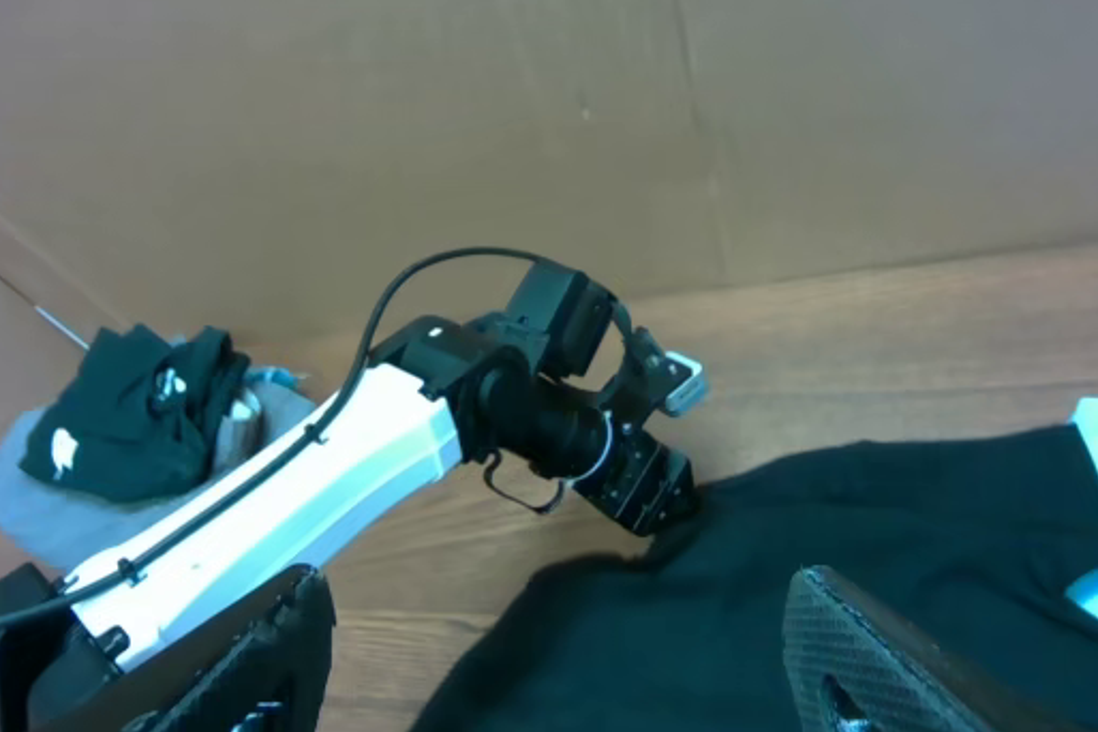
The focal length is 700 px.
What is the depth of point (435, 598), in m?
0.62
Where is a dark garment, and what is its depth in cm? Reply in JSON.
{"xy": [123, 437], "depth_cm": 67.7}
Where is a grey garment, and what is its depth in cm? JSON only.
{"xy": [61, 523], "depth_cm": 66.4}
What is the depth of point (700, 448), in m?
0.65
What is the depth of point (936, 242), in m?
0.71
